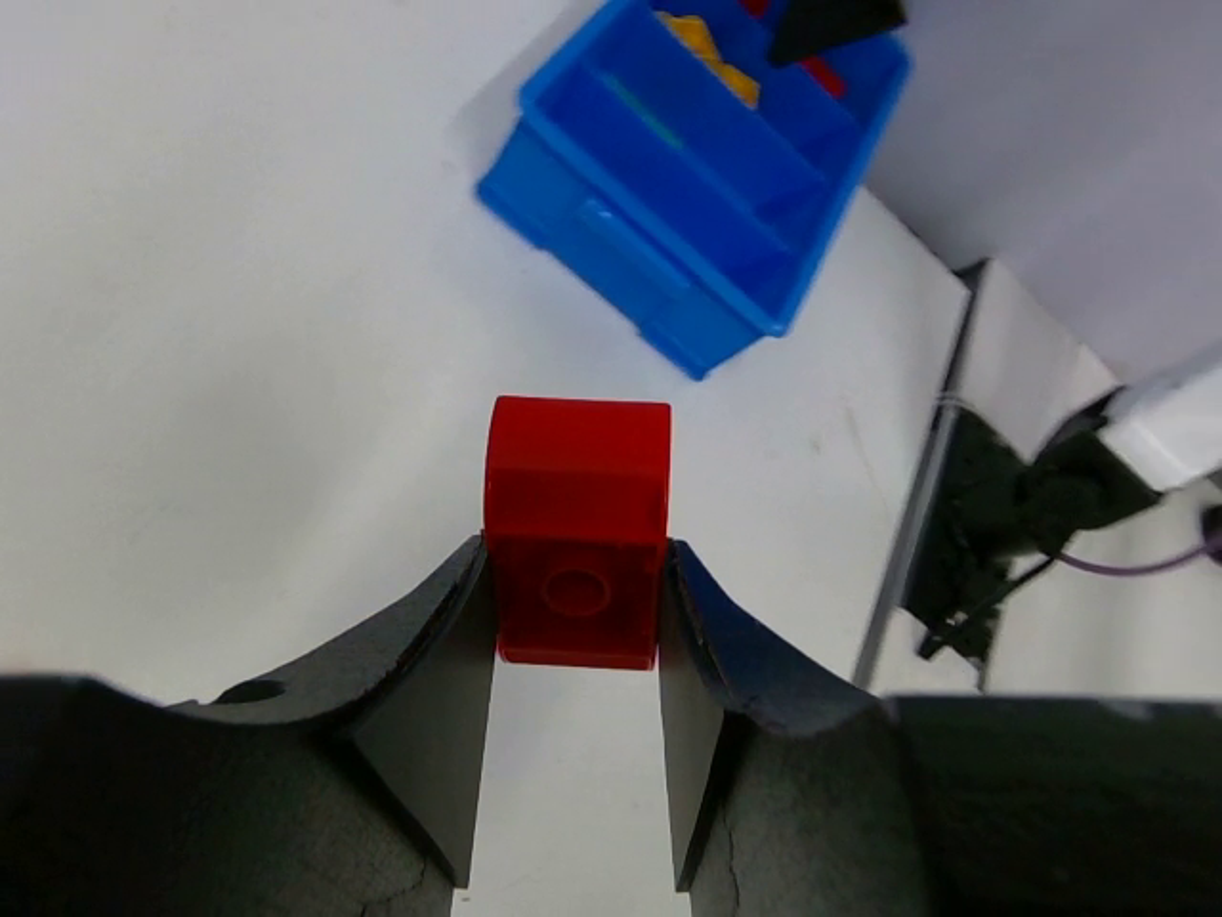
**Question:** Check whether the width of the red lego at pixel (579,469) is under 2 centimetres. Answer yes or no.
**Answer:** No

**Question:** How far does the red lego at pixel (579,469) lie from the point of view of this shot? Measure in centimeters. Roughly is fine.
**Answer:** Approximately 13 centimetres

